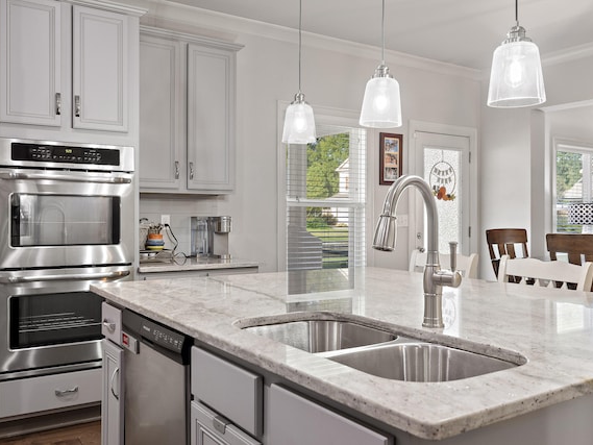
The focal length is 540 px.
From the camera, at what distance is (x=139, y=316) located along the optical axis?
1813 mm

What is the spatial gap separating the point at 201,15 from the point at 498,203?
339cm

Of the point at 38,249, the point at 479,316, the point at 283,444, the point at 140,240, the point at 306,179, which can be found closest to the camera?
the point at 283,444

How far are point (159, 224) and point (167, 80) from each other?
989 millimetres

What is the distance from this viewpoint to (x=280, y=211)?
4.35 metres

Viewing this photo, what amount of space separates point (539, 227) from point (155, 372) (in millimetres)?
4519

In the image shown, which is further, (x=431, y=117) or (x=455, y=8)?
(x=431, y=117)

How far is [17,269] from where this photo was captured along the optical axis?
2896 millimetres

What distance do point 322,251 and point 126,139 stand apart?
1981 millimetres

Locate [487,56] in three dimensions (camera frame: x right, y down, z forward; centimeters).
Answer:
(177, -154, 508)

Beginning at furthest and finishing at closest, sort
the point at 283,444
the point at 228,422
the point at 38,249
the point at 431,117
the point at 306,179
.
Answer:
the point at 431,117 > the point at 306,179 > the point at 38,249 > the point at 228,422 > the point at 283,444

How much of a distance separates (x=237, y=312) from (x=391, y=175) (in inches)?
144

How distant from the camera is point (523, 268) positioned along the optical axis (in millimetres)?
2466

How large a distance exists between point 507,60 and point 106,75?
2.32 meters

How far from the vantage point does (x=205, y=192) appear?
3.72 m

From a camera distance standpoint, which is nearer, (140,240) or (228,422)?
(228,422)

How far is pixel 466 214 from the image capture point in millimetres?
5593

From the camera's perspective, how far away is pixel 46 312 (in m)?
2.99

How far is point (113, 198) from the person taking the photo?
3186mm

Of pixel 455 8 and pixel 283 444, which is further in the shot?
pixel 455 8

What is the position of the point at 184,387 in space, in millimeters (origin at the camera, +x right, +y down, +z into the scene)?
(-313, 462, 1524)

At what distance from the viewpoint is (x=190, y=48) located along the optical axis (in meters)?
3.64

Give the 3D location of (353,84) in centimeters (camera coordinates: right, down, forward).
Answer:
(50, -120, 477)
